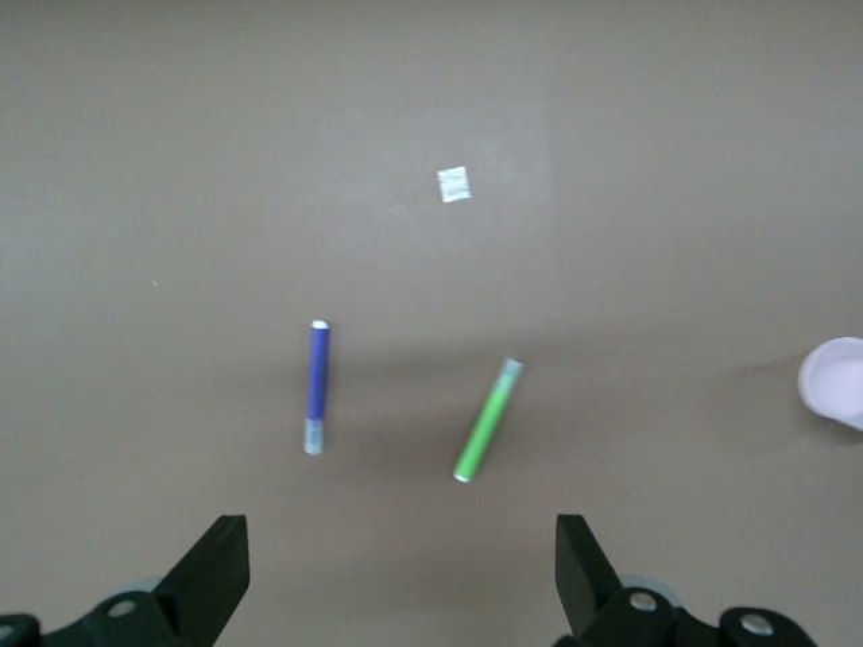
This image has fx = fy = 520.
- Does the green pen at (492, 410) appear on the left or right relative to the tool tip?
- The green pen at (492, 410) lies to the gripper's right.
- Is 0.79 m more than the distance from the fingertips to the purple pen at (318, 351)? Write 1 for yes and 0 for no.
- 1
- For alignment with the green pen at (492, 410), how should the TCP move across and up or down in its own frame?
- The sideways and vertical offset from the gripper's axis to the green pen at (492, 410) is 2.6 in to the right and 1.9 in down.
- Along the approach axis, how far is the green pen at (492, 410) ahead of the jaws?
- The gripper's remaining advance to be level with the green pen at (492, 410) is 13.5 in.
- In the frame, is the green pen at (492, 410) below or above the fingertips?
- The green pen at (492, 410) appears above the fingertips in the frame.
